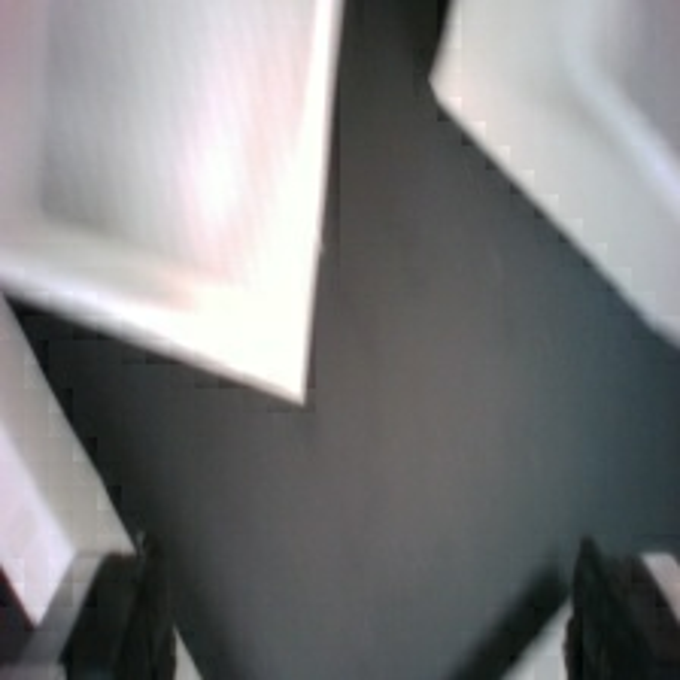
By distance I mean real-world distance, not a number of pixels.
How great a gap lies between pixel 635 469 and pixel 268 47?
7.65 inches

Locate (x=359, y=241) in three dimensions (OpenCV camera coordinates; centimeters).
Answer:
(0.6, -2.1, 19.6)

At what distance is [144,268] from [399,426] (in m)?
0.110

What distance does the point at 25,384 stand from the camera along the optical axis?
0.585ft

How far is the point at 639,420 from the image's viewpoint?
220 millimetres

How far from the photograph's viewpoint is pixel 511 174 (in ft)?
0.650

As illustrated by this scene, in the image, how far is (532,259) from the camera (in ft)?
0.669

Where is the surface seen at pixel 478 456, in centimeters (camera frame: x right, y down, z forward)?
(5.9, 3.1, 21.4)

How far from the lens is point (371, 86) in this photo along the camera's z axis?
0.188 meters

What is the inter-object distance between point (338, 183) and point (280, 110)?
27 mm

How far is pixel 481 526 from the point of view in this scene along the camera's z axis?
0.219 meters

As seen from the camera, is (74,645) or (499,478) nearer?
(74,645)

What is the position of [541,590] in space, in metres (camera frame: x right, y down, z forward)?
(0.093, 0.068, 0.227)

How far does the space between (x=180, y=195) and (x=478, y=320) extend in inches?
4.92

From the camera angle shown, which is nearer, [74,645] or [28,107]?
[74,645]

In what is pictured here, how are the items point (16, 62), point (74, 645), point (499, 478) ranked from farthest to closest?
1. point (499, 478)
2. point (16, 62)
3. point (74, 645)

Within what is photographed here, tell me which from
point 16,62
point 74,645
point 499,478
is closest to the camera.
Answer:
point 74,645

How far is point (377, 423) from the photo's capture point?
0.679ft

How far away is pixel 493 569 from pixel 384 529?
5.3 cm

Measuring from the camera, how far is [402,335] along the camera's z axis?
0.203 m

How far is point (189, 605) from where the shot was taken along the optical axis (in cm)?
20.9

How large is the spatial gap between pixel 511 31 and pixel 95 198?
16.5 centimetres
